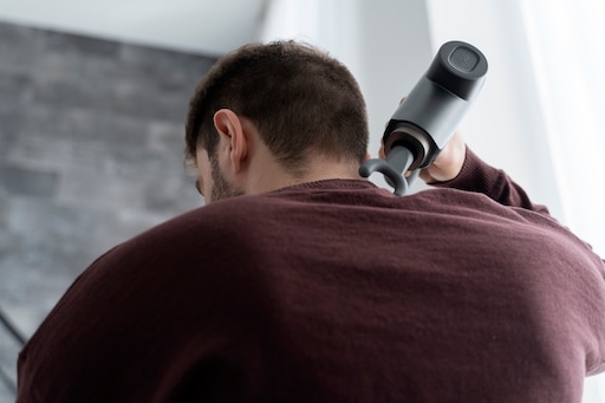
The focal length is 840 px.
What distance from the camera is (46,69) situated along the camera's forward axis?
4575 mm

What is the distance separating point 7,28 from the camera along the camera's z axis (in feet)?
15.0

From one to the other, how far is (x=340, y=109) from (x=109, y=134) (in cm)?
361

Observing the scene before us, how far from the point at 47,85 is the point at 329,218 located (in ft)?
13.2

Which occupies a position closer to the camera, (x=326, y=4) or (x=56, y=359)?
(x=56, y=359)

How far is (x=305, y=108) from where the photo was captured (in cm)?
105

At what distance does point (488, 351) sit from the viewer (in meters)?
0.77

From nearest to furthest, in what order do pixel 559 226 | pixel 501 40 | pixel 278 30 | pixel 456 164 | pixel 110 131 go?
pixel 559 226 → pixel 456 164 → pixel 501 40 → pixel 278 30 → pixel 110 131

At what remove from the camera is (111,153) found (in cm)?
448

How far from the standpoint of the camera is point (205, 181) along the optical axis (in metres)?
1.13

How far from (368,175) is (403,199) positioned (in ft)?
0.29

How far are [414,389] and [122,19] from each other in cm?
408

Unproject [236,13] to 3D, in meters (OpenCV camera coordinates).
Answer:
(-0.35, -0.99, 4.44)

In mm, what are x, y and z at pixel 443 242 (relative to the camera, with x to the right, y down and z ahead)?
(137, 40, 816)

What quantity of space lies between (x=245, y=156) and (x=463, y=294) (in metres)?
0.37

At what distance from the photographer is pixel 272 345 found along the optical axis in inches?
28.0

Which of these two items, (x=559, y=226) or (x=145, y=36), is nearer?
(x=559, y=226)

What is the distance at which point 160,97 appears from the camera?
4.67 meters

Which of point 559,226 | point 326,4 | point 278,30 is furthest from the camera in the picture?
point 278,30

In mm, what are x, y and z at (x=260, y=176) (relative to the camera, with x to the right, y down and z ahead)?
(-51, -30, 1031)

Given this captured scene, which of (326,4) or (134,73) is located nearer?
(326,4)

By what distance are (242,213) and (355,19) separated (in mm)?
1376

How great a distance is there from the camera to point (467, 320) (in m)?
0.77
